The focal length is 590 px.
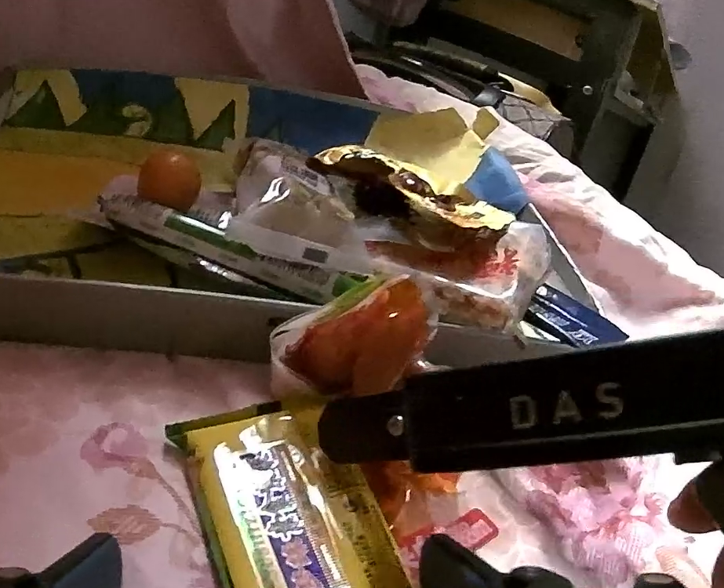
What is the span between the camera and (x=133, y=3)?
1.214 ft

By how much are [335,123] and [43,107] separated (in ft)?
0.70

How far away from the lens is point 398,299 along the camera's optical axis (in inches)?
7.66

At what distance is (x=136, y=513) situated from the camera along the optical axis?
15.4 centimetres

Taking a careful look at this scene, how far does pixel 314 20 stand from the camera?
0.41 meters

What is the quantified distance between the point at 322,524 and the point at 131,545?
0.06 meters

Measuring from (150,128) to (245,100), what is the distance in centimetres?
7.4

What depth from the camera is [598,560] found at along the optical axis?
21.0 centimetres

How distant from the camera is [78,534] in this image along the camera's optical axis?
14.2 cm

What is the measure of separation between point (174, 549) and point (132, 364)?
0.08 m

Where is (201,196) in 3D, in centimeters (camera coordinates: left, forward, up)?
(8.2, 29.3, 5.3)

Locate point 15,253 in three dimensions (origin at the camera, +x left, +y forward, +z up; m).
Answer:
(0.161, 0.240, 0.025)

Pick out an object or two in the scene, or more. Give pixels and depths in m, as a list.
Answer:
- small orange fruit (170, 176): 0.265 m
- orange snack pouch (358, 344): 0.194 m
- yellow snack bar (307, 556): 0.149 m
- grey tray (80, 317): 0.200 m

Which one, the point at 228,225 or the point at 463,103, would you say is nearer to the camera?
the point at 228,225

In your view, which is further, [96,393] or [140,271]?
[140,271]

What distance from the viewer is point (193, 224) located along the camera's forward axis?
0.786ft

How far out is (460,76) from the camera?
605 millimetres

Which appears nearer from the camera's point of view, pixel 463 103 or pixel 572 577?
pixel 572 577
